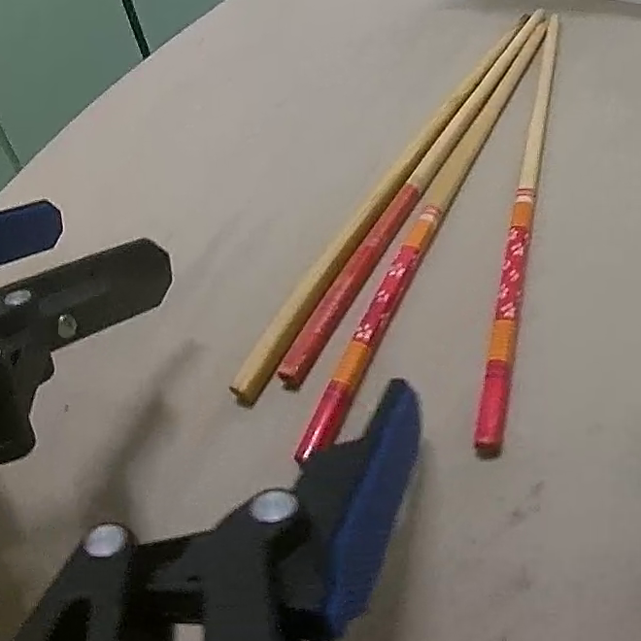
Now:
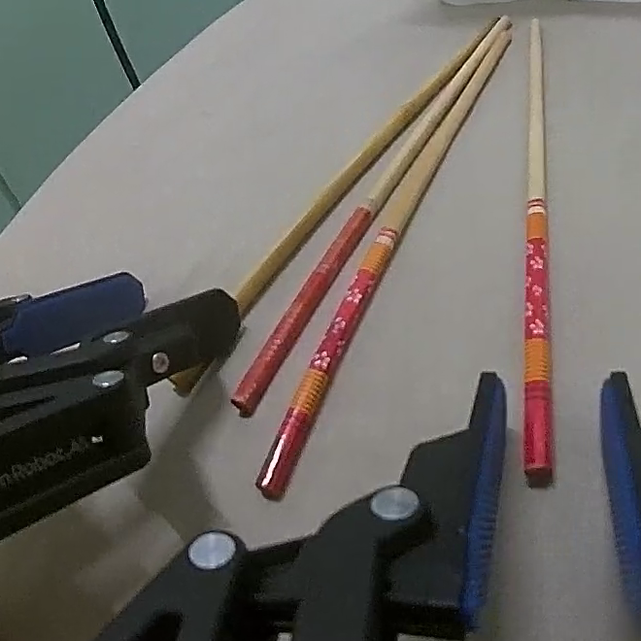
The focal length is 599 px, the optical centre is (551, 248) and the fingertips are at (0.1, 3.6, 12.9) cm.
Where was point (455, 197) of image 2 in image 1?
[494, 180]
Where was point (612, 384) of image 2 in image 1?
out of view
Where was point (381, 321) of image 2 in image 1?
[419, 298]
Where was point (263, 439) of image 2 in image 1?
[304, 410]
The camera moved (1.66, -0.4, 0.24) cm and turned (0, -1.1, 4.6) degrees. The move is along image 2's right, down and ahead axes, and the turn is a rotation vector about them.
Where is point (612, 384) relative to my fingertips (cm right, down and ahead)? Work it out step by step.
Match in image 1: out of view, so can't triangulate
Estimated depth ≈ 12.0 cm
Right of the camera = (x - centre x) × depth / focal length = (612 - 551) × 12.0 / 599 = 1.2 cm
Down from the camera = (y - centre y) × depth / focal length = (384 - 248) × 12.0 / 599 = 2.7 cm
From the fingertips = (right, down, depth) - fingertips = (1.2, 2.7, 12.0) - (0.1, 3.6, 12.9) = (1.1, -0.9, -0.9) cm
Between the fingers? maybe
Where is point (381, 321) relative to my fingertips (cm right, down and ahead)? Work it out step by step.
Match in image 1: (419, 298)
Lens distortion: too large to triangulate
Estimated depth ≈ 16.2 cm
Right of the camera ≈ -4.8 cm
Down from the camera ≈ 2.1 cm
From the fingertips = (right, down, depth) - fingertips = (-4.8, 2.1, 16.2) - (0.1, 3.6, 12.9) = (-4.9, -1.5, 3.3) cm
Between the fingers? no
